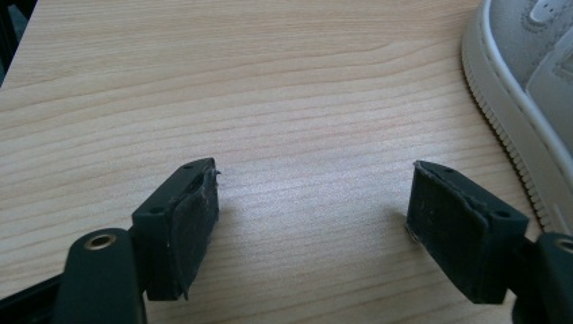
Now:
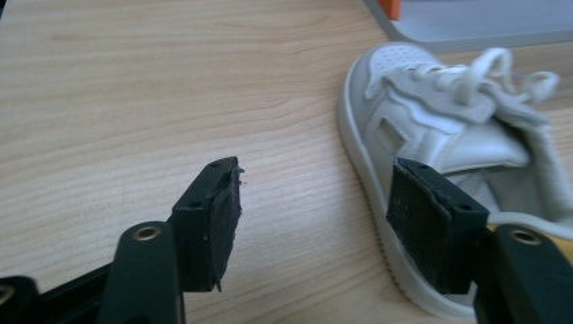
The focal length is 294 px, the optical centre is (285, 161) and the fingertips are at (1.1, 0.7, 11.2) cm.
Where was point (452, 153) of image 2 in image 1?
out of view
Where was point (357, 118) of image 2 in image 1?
[510, 55]
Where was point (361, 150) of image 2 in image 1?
[521, 100]
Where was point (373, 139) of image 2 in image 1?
[557, 78]
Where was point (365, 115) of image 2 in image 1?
[533, 46]
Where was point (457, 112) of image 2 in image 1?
out of view
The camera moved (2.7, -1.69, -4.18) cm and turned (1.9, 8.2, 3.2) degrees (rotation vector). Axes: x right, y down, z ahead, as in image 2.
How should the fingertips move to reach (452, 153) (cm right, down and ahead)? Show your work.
Same point in image 1: out of view, so can't triangulate
Depth by eye ≈ 12.1 cm
Right of the camera = (x - centre x) * depth / focal length = (452 - 285) * 12.1 / 294 = 6.9 cm
Down from the camera = (y - centre y) * depth / focal length = (153 - 161) * 12.1 / 294 = -0.3 cm
Offset = (right, down, depth) - fingertips = (6.9, -0.3, 12.1) - (1.1, 0.7, 11.2) = (5.8, -1.0, 0.9) cm
Is that point where the fingertips would close? no
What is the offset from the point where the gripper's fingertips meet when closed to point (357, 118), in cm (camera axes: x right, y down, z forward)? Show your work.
Same point in image 1: (510, 55)
Lens distortion: small
Without the rotation = (510, 55) rotated by (-1.9, -8.2, -3.2) degrees = (442, 65)
Parallax in x = 442 - 357 = 85 px
Pixels from centre = 442 - 285 = 157 px
Depth = (focal length * move right - pixels from centre * move ahead) / parallax = (294 * 2.7 - 157 * (-4.18)) / 85 = (793.8 - (-656.26)) / 85 = 1450.06 / 85 = 17.1 cm
Right of the camera = (x - centre x) * depth / focal length = (357 - 285) * 17.1 / 294 = 4.2 cm
Down from the camera = (y - centre y) * depth / focal length = (118 - 161) * 17.1 / 294 = -2.5 cm
Offset = (right, down, depth) - fingertips = (4.2, -2.5, 17.1) - (1.1, 0.7, 11.2) = (3.1, -3.2, 5.9) cm
Is that point where the fingertips would close? no
